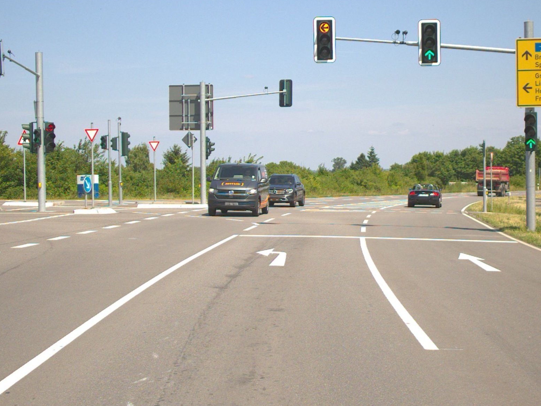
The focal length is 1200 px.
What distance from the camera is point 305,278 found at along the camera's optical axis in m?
17.9

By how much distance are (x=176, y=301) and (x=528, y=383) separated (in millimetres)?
6323

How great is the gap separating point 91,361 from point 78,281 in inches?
289

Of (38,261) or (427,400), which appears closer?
(427,400)

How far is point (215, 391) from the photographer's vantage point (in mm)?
8568

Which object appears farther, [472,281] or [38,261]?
[38,261]

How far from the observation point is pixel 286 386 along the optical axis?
8726 millimetres

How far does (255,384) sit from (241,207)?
116ft

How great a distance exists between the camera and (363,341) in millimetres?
11130

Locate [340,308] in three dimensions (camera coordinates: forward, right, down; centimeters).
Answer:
(1391, 82, 121)

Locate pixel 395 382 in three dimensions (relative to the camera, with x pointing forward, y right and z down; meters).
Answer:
(9.00, 0.94, 1.34)

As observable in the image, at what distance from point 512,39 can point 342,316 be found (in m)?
23.5

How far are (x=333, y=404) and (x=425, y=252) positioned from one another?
652 inches

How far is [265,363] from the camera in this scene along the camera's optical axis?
32.1ft

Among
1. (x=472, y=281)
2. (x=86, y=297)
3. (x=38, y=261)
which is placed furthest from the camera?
(x=38, y=261)

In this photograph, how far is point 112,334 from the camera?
11.6 m

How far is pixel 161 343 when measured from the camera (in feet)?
35.9

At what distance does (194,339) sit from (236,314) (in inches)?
84.5

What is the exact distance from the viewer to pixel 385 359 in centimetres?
1019

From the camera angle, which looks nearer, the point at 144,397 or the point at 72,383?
the point at 144,397

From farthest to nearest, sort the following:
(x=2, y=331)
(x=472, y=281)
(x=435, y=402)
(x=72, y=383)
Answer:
(x=472, y=281) → (x=2, y=331) → (x=72, y=383) → (x=435, y=402)

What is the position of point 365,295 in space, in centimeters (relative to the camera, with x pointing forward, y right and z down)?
(1557, 124, 119)

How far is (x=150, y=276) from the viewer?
708 inches
